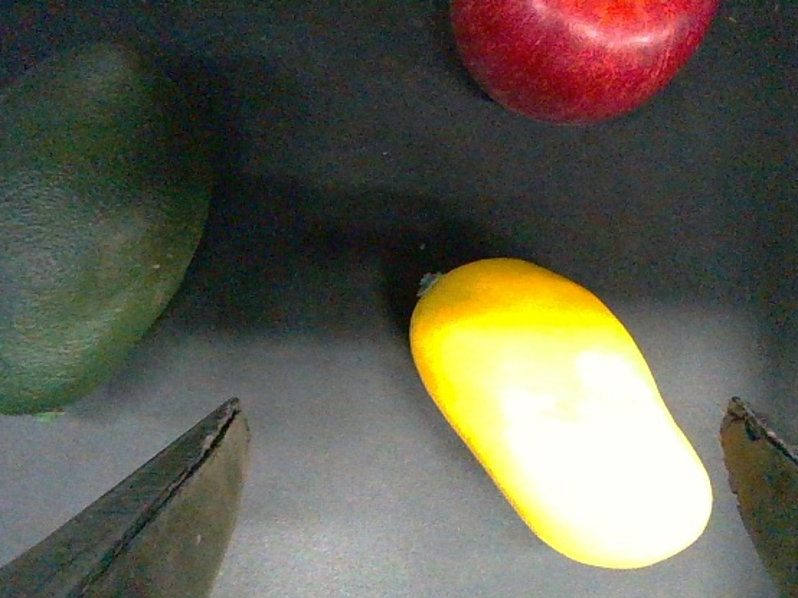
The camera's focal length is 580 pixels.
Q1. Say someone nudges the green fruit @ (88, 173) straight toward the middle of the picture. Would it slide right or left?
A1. right

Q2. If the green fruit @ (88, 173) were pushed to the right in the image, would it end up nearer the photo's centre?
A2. yes

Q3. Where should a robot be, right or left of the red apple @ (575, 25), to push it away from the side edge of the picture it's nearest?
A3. right

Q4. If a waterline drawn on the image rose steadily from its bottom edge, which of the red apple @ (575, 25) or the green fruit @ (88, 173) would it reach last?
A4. the red apple

